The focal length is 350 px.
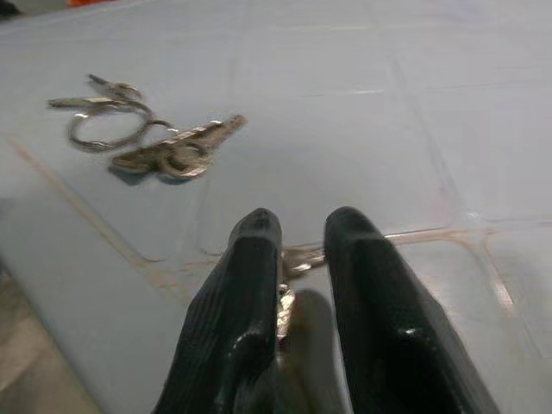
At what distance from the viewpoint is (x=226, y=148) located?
0.549 feet

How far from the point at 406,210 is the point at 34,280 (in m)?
0.14

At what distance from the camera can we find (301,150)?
163mm

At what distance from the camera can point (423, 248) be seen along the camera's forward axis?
122mm

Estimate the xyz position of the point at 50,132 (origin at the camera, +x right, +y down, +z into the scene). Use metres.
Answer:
(-0.122, -0.037, 0.183)

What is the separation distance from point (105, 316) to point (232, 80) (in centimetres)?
15.2

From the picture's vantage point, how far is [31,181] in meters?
0.16

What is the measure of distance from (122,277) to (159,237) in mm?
20

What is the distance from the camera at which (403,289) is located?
0.06 m

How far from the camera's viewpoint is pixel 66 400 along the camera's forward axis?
0.297 ft

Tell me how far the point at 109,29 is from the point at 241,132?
0.631 ft

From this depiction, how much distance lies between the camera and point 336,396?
9.4 centimetres

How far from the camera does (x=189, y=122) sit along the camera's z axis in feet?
0.60

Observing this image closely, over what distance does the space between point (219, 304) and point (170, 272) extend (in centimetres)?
6.3

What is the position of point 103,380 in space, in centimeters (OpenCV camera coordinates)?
(-4.7, 4.8, 9.3)

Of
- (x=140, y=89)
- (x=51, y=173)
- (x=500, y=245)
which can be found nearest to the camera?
(x=500, y=245)

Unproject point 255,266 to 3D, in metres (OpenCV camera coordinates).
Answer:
(-0.005, 0.013, 0.071)

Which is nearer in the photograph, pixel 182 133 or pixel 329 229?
pixel 329 229

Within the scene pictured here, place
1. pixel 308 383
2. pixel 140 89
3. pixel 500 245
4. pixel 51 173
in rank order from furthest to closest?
pixel 140 89 → pixel 51 173 → pixel 500 245 → pixel 308 383

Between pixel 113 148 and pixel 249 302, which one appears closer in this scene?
pixel 249 302

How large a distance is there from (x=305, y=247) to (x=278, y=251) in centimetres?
4.0

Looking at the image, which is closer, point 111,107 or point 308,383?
point 308,383

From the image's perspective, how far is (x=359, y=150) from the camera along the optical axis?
0.16 meters
